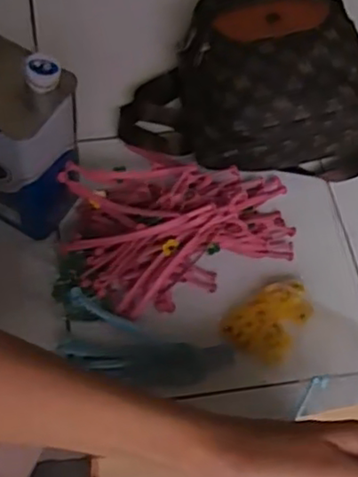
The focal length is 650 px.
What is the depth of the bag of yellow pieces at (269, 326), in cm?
84.3
